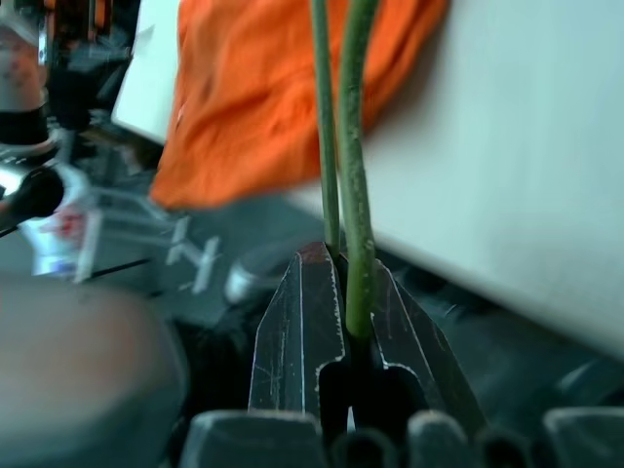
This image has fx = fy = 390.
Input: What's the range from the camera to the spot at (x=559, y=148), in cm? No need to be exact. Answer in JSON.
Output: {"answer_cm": 14}
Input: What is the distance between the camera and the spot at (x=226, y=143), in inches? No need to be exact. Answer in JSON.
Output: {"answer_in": 12}
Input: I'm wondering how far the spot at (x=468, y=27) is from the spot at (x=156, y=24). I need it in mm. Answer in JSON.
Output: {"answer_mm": 506}
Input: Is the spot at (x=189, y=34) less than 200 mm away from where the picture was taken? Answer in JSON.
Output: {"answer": false}
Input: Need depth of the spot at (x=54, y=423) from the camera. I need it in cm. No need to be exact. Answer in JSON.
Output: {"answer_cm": 23}
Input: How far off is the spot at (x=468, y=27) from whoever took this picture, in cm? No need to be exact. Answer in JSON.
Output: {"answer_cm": 18}
